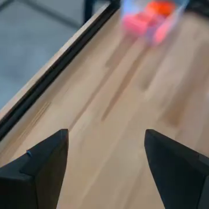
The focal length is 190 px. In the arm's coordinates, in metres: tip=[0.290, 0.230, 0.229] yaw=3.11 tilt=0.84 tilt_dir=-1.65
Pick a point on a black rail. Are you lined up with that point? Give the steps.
Black rail: pixel (39, 93)
Spot straight below the gripper: (92, 183)
Gap right in the picture ≈ -0.112 m
Gap up in the picture ≈ 0.176 m
Picture right, in the arm's axes = (cos(yaw), sin(yaw)) = (cos(3.11), sin(3.11)) = (-1.000, 0.032)
Picture up, in the arm's axes = (-sin(yaw), cos(yaw)) = (-0.032, -1.000)
Move = gap right × picture right + gap up × picture up = -0.112 × (-1.000, 0.032) + 0.176 × (-0.032, -1.000) = (0.106, -0.180) m
Goal = tip + move = (0.290, 0.230) + (0.106, -0.180) = (0.396, 0.050) m
Length of the move = √(0.106² + (-0.180)²) = 0.209 m
Lined up (within 0.02 m)? 0.209 ≥ 0.02, so no
